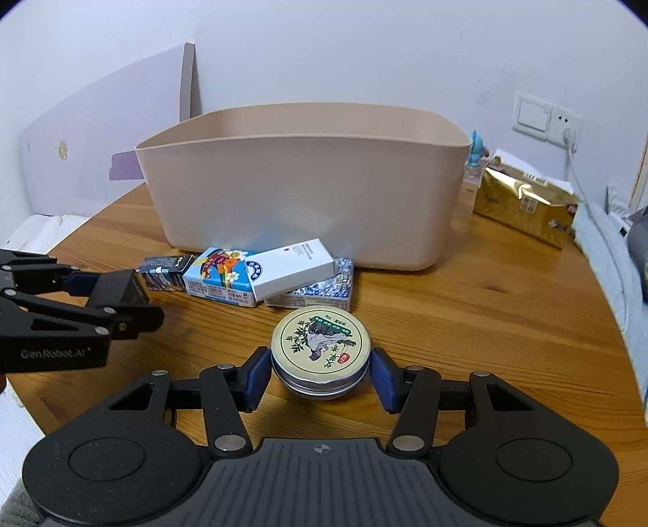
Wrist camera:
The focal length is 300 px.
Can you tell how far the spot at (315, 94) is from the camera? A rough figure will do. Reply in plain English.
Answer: Its depth is about 0.59 meters.
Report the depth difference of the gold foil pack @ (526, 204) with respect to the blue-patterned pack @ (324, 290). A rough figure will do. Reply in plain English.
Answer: Just about 0.08 meters.
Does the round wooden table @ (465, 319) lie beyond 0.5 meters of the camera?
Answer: No.
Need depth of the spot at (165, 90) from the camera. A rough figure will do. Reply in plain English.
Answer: The camera is 0.60 meters from the spot at (165, 90).
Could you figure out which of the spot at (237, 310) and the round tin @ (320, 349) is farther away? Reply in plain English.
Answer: It's the spot at (237, 310).
